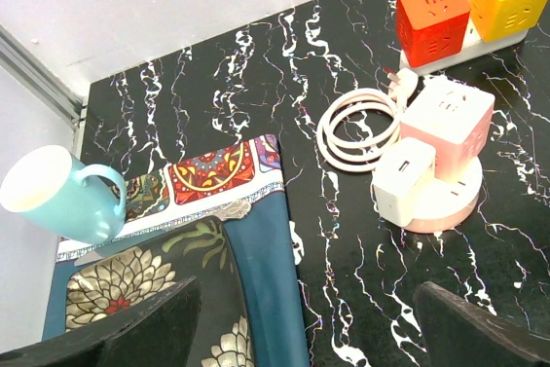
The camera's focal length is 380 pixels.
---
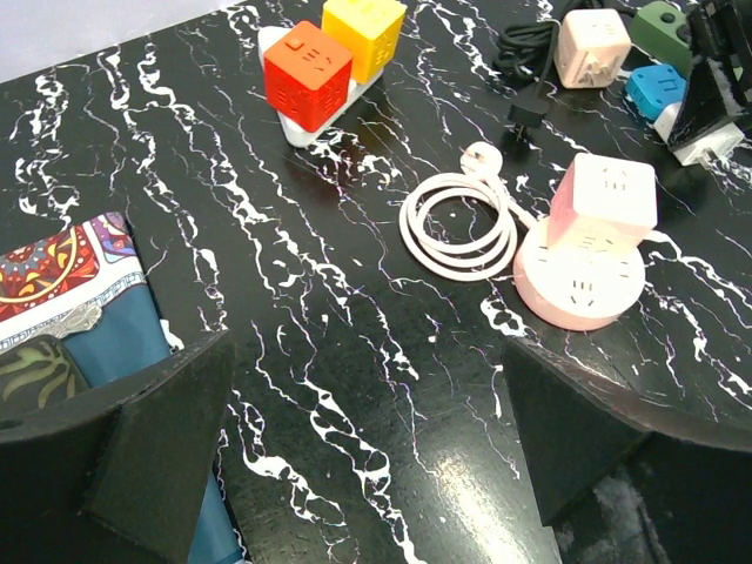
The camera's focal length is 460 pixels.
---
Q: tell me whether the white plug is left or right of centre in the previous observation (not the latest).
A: Right
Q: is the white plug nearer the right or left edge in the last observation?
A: Right
